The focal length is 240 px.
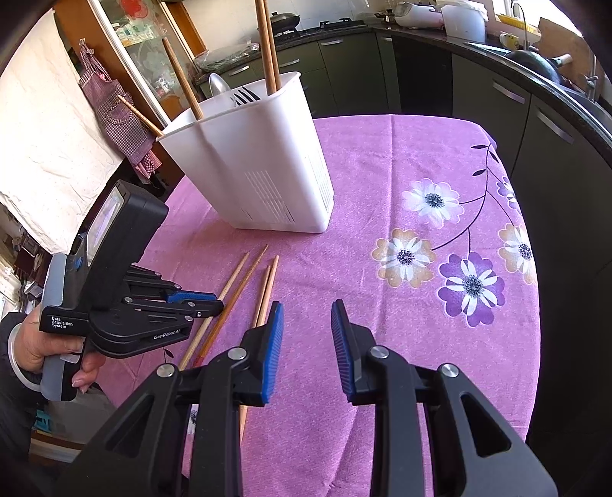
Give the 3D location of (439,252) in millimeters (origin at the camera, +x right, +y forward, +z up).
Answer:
(130, 201, 0)

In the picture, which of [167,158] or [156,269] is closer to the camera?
[156,269]

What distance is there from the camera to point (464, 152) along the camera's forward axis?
25.8cm

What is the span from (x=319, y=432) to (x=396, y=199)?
0.247 meters

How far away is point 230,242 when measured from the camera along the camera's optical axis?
291mm

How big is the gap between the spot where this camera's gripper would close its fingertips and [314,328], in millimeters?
79

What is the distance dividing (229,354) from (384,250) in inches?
7.21

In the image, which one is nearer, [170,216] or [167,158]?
[170,216]

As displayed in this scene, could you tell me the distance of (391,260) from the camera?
8.42 inches

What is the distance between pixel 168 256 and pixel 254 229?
0.512ft

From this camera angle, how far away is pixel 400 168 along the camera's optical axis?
273mm

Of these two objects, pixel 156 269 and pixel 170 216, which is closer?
pixel 156 269

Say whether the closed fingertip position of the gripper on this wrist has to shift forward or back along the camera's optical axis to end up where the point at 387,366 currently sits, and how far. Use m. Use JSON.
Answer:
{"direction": "back", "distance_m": 0.060}

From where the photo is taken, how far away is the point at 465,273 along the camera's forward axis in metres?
0.182

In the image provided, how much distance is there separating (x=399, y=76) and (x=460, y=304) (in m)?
1.467

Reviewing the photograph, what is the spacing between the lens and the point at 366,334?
9.3 cm

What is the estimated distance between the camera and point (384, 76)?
1.265m

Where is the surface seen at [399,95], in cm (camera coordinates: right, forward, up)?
(62.0, 119.7, 102.3)

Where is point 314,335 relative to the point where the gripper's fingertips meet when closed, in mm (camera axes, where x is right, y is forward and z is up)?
(8, 69, -36)

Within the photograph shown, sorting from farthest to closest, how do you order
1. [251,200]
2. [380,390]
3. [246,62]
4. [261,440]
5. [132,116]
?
1. [246,62]
2. [132,116]
3. [251,200]
4. [261,440]
5. [380,390]

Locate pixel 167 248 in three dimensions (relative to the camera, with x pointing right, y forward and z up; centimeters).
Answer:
(-21.9, 33.3, 0.6)

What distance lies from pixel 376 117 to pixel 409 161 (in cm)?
15.0

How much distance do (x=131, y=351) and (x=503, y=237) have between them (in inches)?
13.31

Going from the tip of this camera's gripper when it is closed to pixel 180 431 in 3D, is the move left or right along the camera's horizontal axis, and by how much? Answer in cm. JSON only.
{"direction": "left", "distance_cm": 4.1}

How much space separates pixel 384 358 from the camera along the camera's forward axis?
0.073m

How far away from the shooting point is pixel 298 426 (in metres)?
0.157

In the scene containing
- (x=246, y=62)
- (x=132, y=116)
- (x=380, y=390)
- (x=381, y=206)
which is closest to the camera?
(x=380, y=390)
